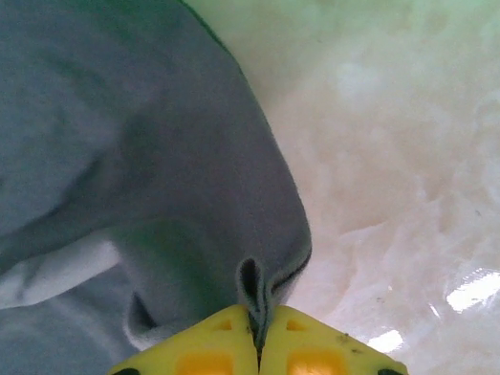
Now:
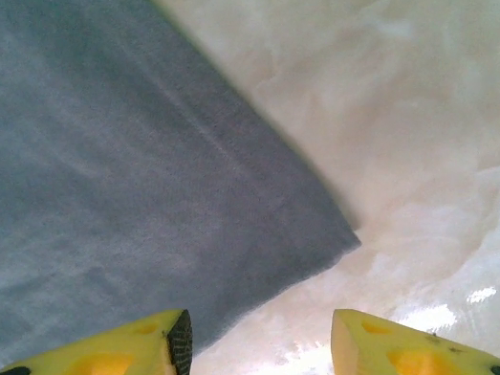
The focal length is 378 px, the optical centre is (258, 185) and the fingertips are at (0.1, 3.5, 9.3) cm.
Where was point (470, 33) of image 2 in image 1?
[318, 147]
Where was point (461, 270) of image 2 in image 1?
[340, 304]
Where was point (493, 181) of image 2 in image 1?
[349, 241]
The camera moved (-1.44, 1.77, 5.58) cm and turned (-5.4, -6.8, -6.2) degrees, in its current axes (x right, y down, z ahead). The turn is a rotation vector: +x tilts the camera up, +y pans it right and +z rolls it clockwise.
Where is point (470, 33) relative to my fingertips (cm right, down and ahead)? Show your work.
Same point in image 1: (318, 147)
Lens distortion: small
With the camera's turn undone = (318, 147) rotated by (5.4, 6.8, 6.2) degrees = (372, 119)
Disparity in x = 372 - 470 = -98 px
Pixels from centre = 372 - 258 = 114 px
Depth = (focal length × move right - pixels from centre × move ahead) / disparity = (378 × (-1.44) - 114 × 5.58) / (-98) = (-544.32 - 636.12) / (-98) = -1180.44 / (-98) = 12.0 cm
Right of the camera ≈ 6.9 cm
Down from the camera ≈ -4.9 cm
From the fingertips = (right, down, depth) - fingertips = (6.9, -4.9, 12.0) - (0.1, 3.5, 9.3) = (6.8, -8.4, 2.7) cm
Between the fingers? no
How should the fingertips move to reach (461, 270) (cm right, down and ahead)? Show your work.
Same point in image 1: (340, 304)
Lens distortion: small
With the camera's turn undone = (340, 304) rotated by (5.4, 6.8, 6.2) degrees = (374, 279)
Disparity in x = 374 - 461 = -87 px
Pixels from centre = 374 - 258 = 116 px
Depth = (focal length × move right - pixels from centre × move ahead) / disparity = (378 × (-1.44) - 116 × 5.58) / (-87) = (-544.32 - 647.28) / (-87) = -1191.6 / (-87) = 13.7 cm
Right of the camera = (x - centre x) × depth / focal length = (461 - 258) × 13.7 / 378 = 7.4 cm
Down from the camera = (y - centre y) × depth / focal length = (270 - 185) × 13.7 / 378 = 3.1 cm
From the fingertips = (right, down, depth) - fingertips = (7.4, 3.1, 13.7) - (0.1, 3.5, 9.3) = (7.3, -0.4, 4.4) cm
Between the fingers? no
